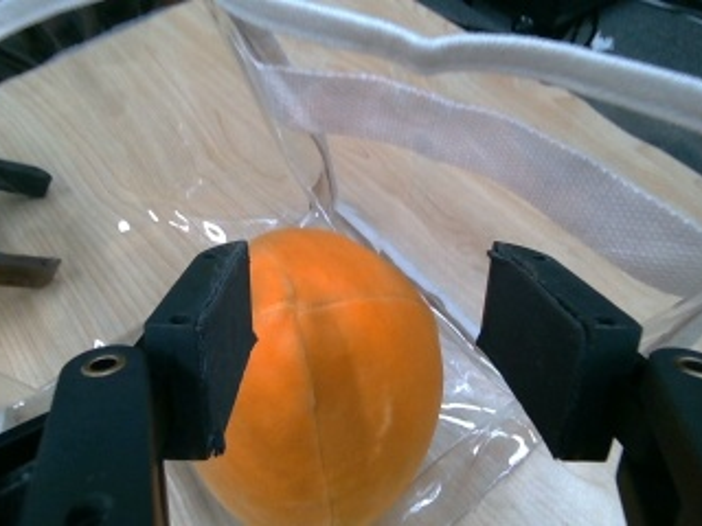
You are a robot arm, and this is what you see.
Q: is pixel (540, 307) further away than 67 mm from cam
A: Yes.
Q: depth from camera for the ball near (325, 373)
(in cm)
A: 14.6 cm.
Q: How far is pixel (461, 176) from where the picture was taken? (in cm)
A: 35.7 cm.
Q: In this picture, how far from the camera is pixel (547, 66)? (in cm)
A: 12.1 cm.
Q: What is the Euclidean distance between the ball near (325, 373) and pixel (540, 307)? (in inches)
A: 3.1 in.
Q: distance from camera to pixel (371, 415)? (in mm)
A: 154 mm.
